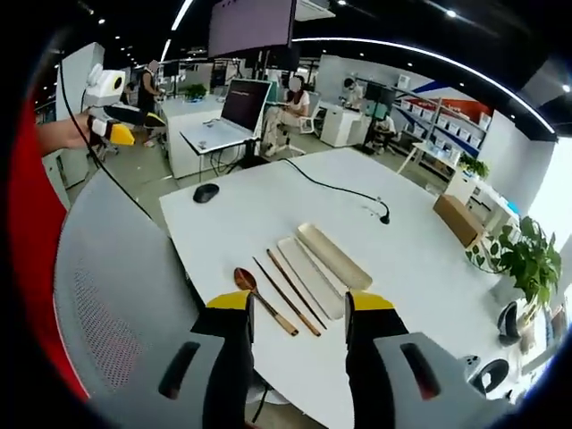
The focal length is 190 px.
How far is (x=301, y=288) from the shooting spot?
1.270ft

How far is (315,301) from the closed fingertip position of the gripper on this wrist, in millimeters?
278

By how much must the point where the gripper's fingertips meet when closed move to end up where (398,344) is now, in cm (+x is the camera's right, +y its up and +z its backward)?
(2.6, 0.5, 7.9)

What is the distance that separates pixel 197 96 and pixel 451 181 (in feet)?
13.79

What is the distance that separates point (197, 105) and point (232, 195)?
236.5 centimetres

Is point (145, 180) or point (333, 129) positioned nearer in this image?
point (145, 180)

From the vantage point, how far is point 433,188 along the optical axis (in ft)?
8.48

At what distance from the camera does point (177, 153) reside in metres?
1.89

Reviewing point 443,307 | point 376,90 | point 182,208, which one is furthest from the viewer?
point 376,90

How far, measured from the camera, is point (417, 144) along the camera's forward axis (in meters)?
2.65

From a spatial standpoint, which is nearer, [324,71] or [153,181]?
[153,181]

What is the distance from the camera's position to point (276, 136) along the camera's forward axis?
8.367ft

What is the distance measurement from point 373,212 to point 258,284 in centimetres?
49.5

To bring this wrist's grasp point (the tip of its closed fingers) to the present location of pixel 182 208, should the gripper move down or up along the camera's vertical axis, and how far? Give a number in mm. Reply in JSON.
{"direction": "up", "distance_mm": 55}

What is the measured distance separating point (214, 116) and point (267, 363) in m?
2.37

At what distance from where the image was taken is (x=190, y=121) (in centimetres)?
176.6

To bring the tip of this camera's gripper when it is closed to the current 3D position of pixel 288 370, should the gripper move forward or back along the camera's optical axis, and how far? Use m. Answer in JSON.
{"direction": "forward", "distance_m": 0.112}

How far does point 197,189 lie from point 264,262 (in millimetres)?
335

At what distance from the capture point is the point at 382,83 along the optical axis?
4710 millimetres

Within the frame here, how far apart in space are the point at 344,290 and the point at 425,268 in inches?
12.20

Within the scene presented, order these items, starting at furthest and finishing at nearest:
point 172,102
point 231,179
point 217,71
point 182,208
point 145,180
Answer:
1. point 217,71
2. point 172,102
3. point 145,180
4. point 231,179
5. point 182,208

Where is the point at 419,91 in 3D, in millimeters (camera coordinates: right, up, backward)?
(3790, 3582, -4018)

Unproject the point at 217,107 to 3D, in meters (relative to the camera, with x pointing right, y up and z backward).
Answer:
(-0.993, 1.287, -2.018)

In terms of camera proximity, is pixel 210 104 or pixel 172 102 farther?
pixel 172 102

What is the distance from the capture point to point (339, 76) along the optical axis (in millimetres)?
5158

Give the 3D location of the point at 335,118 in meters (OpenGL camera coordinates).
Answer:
(0.834, 1.882, -3.570)

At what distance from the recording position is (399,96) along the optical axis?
14.872 feet
